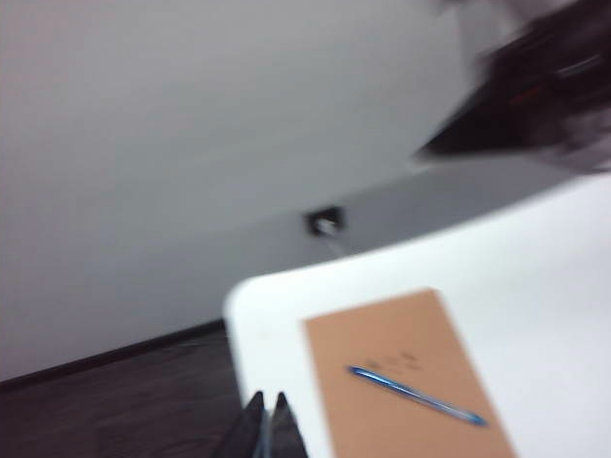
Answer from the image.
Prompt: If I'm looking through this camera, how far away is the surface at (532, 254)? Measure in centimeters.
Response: Measured from the camera, the surface at (532, 254) is 58.6 cm away.

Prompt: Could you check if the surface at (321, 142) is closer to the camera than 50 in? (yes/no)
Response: yes

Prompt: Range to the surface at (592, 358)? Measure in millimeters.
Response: The depth of the surface at (592, 358) is 493 mm.

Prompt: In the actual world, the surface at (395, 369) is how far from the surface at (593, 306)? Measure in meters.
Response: The surface at (395, 369) and the surface at (593, 306) are 0.252 m apart.

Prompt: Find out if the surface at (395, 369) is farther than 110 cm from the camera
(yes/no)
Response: no

